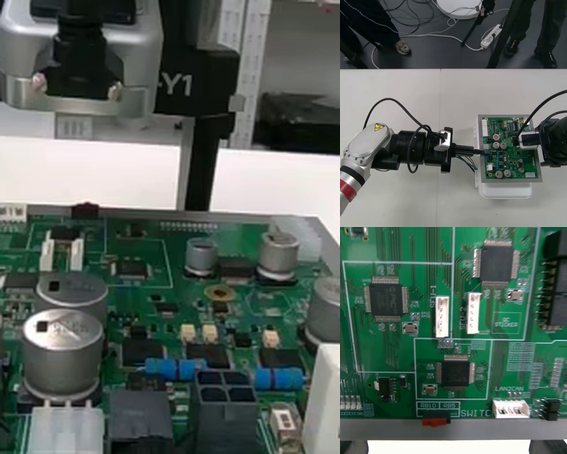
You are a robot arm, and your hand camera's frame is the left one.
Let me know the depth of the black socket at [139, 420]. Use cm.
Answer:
13.4 centimeters
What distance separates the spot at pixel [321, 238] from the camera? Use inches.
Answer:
10.1 inches
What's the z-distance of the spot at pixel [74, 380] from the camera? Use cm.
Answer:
15.2 centimeters
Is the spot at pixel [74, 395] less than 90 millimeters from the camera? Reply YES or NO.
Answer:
NO
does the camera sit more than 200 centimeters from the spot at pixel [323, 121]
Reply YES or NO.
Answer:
YES
